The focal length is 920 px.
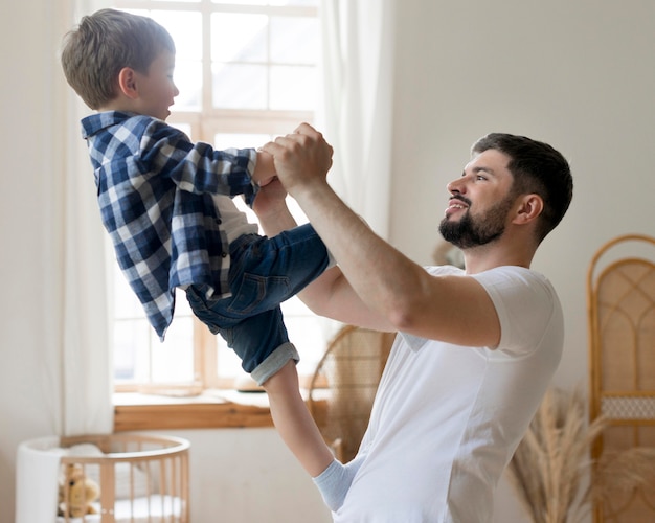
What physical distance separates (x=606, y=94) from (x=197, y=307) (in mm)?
3470

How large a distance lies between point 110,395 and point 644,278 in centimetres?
241

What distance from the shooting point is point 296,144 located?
1275mm

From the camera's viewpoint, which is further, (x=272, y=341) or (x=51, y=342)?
(x=51, y=342)

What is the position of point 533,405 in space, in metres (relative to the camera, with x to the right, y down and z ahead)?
(0.35, 0.24, 1.57)

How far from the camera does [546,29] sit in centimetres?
436

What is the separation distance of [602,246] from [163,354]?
2.13m

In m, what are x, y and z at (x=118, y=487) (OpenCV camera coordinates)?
(-0.86, 0.94, 3.81)

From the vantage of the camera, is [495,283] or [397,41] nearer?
[495,283]

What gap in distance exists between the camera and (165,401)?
4156 millimetres

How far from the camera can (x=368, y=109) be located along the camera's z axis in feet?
13.7

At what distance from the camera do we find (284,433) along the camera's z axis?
5.51ft

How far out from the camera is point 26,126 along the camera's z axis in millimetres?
4062

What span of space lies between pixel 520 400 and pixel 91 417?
2884 mm

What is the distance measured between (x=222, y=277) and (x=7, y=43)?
3.12 metres

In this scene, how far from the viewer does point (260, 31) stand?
447 centimetres

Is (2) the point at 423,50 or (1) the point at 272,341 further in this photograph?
(2) the point at 423,50

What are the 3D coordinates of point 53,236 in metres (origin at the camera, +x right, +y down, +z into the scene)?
(-1.20, -0.11, 4.04)

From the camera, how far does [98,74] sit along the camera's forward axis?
4.79 ft

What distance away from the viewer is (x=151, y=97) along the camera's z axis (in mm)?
1505

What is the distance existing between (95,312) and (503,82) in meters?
2.15
